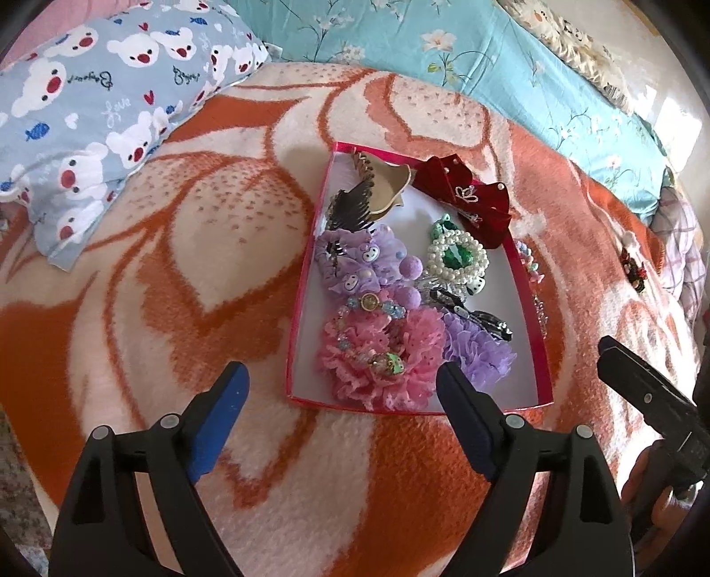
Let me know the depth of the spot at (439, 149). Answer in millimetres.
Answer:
370
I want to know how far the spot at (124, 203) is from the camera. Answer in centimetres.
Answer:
22.4
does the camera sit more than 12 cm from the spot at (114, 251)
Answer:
yes
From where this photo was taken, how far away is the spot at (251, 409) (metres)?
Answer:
0.148
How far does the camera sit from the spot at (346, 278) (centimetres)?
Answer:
18.2
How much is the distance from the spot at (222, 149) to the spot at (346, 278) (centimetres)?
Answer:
25.4
